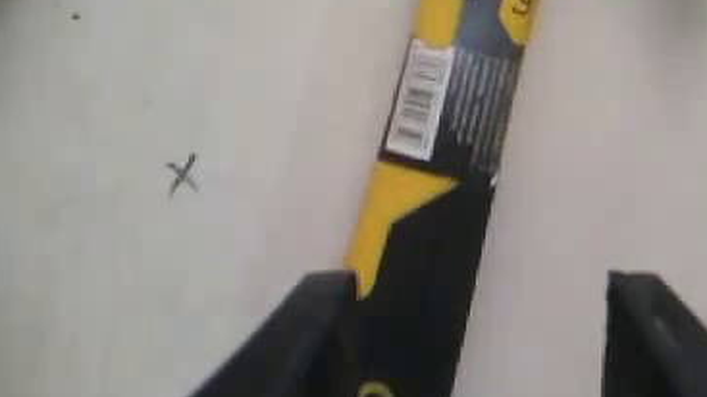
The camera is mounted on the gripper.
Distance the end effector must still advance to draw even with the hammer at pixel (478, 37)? It's 7.6 centimeters.
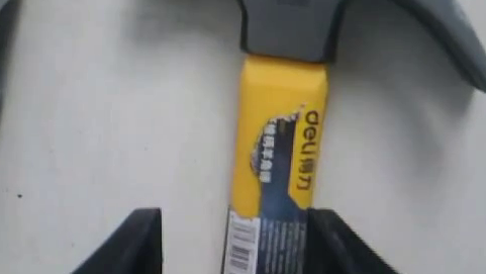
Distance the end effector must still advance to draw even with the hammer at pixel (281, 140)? It's 2.0 centimeters.
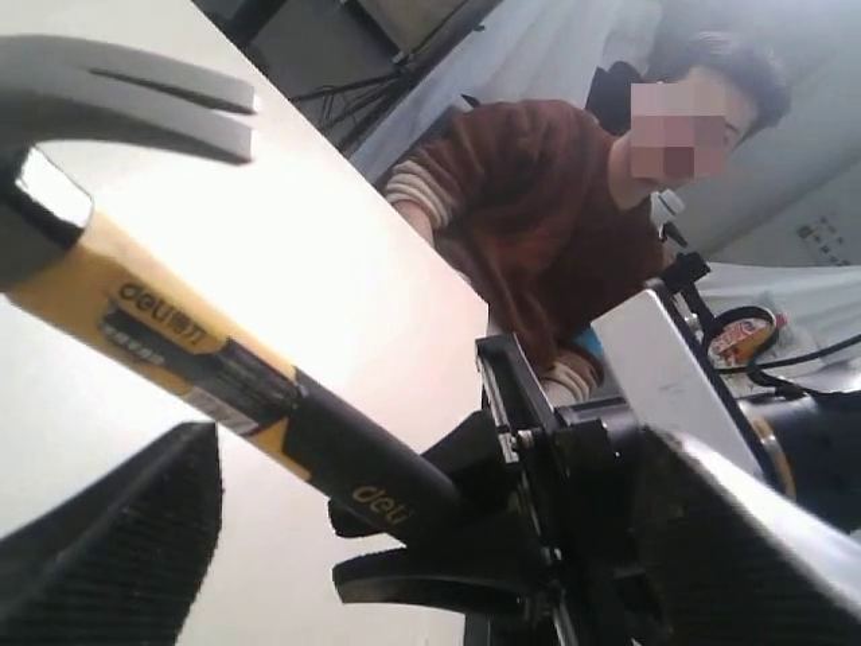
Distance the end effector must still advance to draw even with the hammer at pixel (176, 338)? It's 3.9 centimeters.
